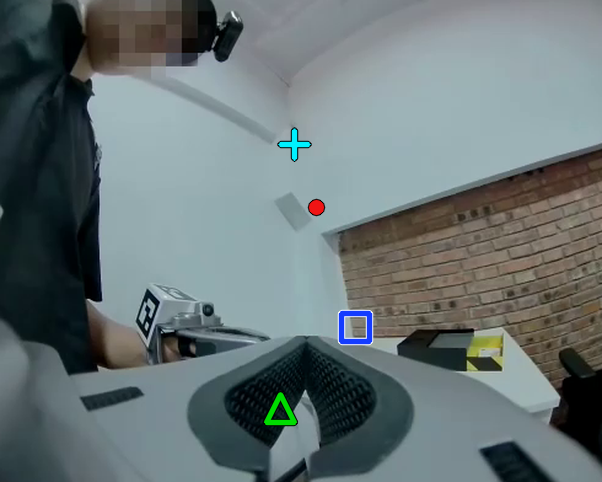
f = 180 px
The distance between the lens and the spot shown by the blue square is 1.048 m.
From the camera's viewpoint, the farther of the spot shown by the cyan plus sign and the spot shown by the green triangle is the spot shown by the cyan plus sign.
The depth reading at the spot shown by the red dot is 1.160 m.
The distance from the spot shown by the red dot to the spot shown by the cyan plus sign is 0.537 m.
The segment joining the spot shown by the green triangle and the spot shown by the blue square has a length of 1.123 m.
